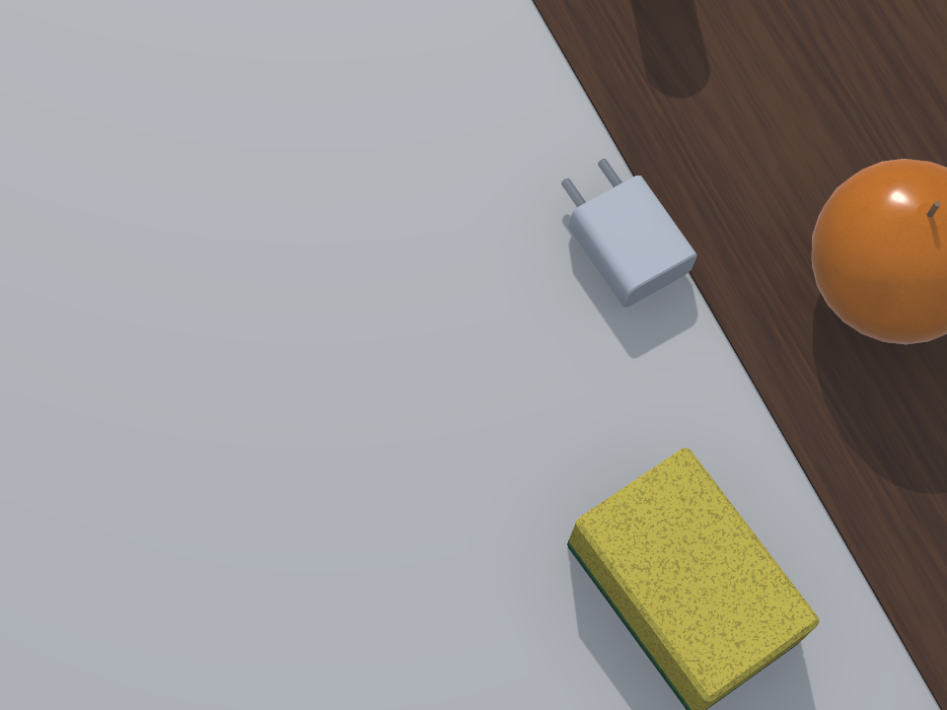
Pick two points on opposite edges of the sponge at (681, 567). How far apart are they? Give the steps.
True size: about 8.8 cm
Opposite edges: (623, 487), (758, 672)
Size in the image = sqrt((758 - 623)^2 + (672 - 487)^2) = 229 px
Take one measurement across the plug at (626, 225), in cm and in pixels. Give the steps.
True size: about 3.8 cm
Opposite edges: (586, 253), (659, 203)
Size in the image = sqrt((659 - 586)^2 + (253 - 203)^2) = 88 px
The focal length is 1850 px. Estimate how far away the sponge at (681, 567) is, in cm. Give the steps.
Depth = focal length * true size / size in the image = 1850 * 8.8 / 229 = 71.1 cm
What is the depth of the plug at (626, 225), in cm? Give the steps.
Depth = focal length * true size / size in the image = 1850 * 3.8 / 88 = 79.9 cm
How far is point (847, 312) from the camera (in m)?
0.76
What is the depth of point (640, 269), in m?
0.78
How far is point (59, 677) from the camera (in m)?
0.72
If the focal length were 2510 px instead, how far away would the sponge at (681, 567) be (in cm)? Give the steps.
Depth = focal length * true size / size in the image = 2510 * 8.8 / 229 = 96.5 cm
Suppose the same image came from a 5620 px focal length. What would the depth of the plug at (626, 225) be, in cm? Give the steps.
Depth = focal length * true size / size in the image = 5620 * 3.8 / 88 = 242.7 cm
